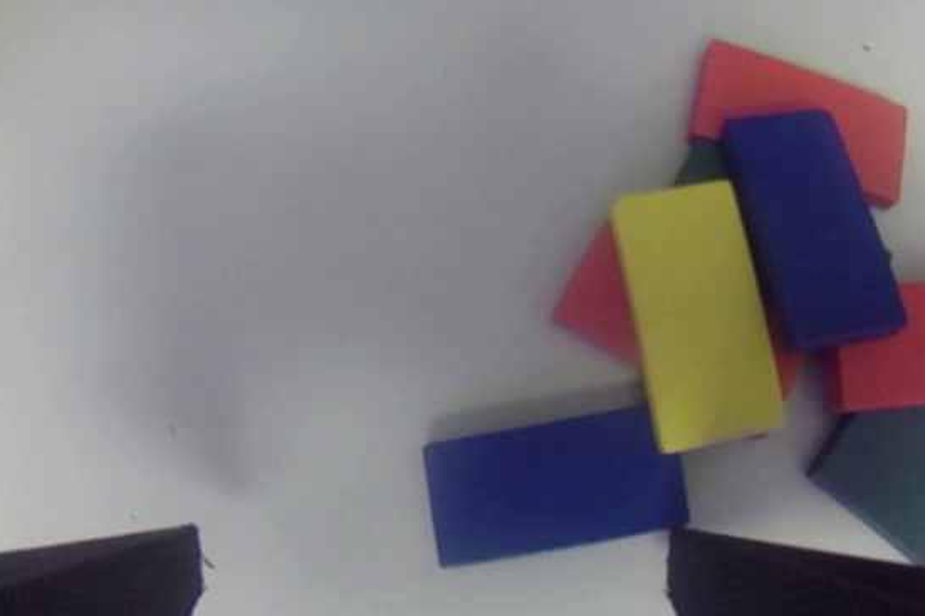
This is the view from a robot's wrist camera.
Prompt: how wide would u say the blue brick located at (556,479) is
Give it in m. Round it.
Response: 0.02m

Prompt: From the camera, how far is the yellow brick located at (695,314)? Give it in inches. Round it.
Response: 5in

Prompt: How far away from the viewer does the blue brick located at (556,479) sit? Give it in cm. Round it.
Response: 12cm

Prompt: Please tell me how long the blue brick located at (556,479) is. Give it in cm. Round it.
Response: 4cm

